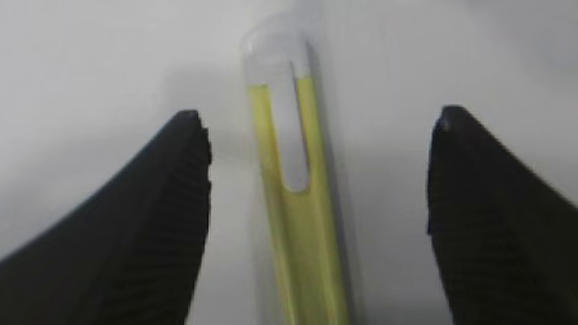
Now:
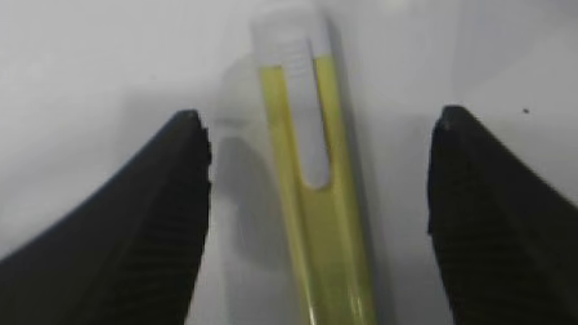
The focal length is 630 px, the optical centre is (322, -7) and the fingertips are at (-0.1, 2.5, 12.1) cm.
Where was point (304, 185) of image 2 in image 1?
[286, 189]
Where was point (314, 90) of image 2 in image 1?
[295, 107]
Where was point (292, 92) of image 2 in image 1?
[276, 107]
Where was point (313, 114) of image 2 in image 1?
[294, 127]
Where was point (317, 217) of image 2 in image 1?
[297, 219]
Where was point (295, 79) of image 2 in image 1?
[279, 96]
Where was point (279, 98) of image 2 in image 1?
[265, 113]
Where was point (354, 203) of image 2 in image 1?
[329, 207]
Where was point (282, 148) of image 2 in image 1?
[266, 157]
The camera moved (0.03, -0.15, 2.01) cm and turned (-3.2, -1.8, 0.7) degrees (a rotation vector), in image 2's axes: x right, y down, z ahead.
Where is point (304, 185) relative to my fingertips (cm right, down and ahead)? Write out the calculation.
In image 1: (286, 189)
Lens distortion: small
Corrected for the turn = (286, 189) rotated by (3.2, 1.8, -0.7) degrees = (308, 151)
Disparity in y = 151 - 185 = -34 px
Pixels from centre = 151 - (-7) = 158 px
Depth = (focal length * move down - pixels from centre * move ahead) / disparity = (630 * (-0.15) - 158 * 2.01) / (-34) = (-94.5 - 317.58) / (-34) = -412.08 / (-34) = 12.1 cm
Right of the camera = (x - centre x) * depth / focal length = (304 - 322) * 12.1 / 630 = -0.3 cm
Down from the camera = (y - centre y) * depth / focal length = (185 - (-7)) * 12.1 / 630 = 3.7 cm
Offset = (right, down, depth) - fingertips = (-0.3, 3.7, 12.1) - (-0.1, 2.5, 12.1) = (-0.2, 1.2, 0.0) cm
If I closed now, would that point be between the fingertips? maybe
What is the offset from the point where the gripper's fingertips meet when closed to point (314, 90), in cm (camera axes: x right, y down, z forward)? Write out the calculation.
In image 1: (295, 107)
Lens distortion: small
Corrected for the turn = (295, 107) rotated by (3.2, 1.8, -0.7) degrees = (316, 71)
Disparity in y = 71 - 90 = -19 px
Pixels from centre = 71 - (-7) = 78 px
Depth = (focal length * move down - pixels from centre * move ahead) / disparity = (630 * (-0.15) - 78 * 2.01) / (-19) = (-94.5 - 156.78) / (-19) = -251.28 / (-19) = 13.2 cm
Right of the camera = (x - centre x) * depth / focal length = (314 - 322) * 13.2 / 630 = -0.2 cm
Down from the camera = (y - centre y) * depth / focal length = (90 - (-7)) * 13.2 / 630 = 2.0 cm
Offset = (right, down, depth) - fingertips = (-0.2, 2.0, 13.2) - (-0.1, 2.5, 12.1) = (-0.1, -0.5, 1.1) cm
If I closed now, would that point be between the fingertips? maybe
